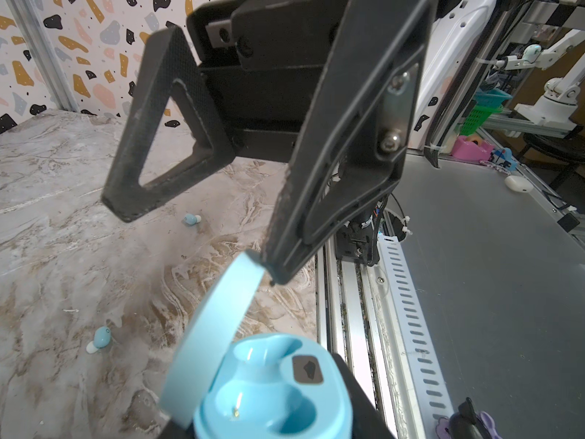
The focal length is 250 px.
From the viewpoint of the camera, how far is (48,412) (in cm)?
21.2

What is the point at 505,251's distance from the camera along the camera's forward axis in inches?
19.27

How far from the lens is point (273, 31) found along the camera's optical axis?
0.098 metres

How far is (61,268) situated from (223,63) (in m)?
0.370

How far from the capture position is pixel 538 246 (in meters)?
0.518

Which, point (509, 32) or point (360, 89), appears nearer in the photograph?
point (360, 89)

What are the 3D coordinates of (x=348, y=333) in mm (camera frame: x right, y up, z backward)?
(73, -140, -324)

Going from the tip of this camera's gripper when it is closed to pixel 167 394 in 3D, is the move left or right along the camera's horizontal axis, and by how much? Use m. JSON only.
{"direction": "left", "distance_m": 0.020}

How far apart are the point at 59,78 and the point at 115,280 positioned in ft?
2.126

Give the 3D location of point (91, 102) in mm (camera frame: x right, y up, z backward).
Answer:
(-583, 316, -672)

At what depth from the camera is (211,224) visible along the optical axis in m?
0.419

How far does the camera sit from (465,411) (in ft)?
0.817

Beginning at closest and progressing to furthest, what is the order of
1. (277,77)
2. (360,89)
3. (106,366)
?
(360,89) < (277,77) < (106,366)

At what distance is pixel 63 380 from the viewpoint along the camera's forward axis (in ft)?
0.758

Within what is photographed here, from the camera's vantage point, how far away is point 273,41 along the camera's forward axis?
101mm

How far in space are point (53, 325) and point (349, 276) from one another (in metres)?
0.392

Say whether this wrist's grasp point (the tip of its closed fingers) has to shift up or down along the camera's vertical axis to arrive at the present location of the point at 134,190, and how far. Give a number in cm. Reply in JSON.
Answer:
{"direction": "up", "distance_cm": 6.5}

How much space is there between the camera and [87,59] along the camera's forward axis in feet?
1.985

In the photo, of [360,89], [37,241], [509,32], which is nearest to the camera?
[360,89]

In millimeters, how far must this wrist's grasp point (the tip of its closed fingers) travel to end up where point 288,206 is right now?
63

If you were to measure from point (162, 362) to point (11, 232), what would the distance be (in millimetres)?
322

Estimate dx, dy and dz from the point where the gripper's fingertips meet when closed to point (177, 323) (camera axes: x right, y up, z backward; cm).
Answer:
(-13.7, -6.9, -19.9)

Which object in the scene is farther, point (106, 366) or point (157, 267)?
point (157, 267)

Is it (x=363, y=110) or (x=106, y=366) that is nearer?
(x=363, y=110)

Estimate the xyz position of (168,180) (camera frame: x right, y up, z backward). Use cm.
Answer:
(-5.9, 1.7, -11.1)

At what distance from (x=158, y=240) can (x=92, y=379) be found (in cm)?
18.7

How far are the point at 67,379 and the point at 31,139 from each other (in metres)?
0.547
